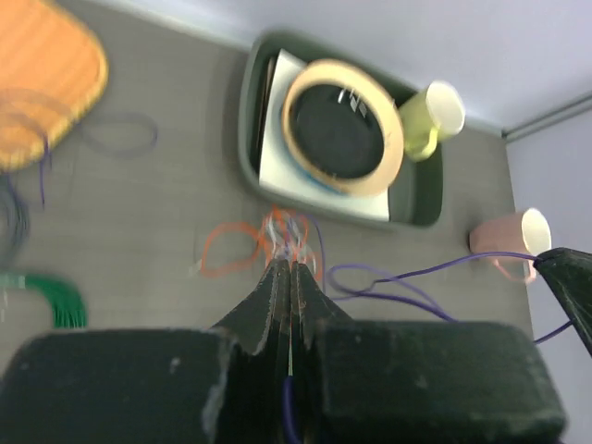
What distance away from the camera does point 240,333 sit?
7.5 centimetres

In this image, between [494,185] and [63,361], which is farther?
[494,185]

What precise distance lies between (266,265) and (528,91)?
0.623 m

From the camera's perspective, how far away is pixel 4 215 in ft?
1.177

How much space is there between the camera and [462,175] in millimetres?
717

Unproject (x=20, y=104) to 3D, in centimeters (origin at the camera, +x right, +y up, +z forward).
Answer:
(-29.1, 12.5, 37.8)

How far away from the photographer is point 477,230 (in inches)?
26.24

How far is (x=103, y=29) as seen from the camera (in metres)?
0.445

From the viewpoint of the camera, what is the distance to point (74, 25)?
1.338 ft

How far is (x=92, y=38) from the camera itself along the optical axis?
0.413m

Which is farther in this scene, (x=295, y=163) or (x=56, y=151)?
(x=295, y=163)

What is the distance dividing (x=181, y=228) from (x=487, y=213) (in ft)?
1.968

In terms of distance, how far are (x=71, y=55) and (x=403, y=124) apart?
1.504ft

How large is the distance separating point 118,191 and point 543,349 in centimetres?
82.1

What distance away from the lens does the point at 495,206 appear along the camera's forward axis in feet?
2.456

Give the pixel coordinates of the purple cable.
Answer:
(442, 266)

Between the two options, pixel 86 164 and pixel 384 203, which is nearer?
pixel 86 164

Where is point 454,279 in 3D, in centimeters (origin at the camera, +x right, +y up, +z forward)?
(28.1, -10.0, 64.5)
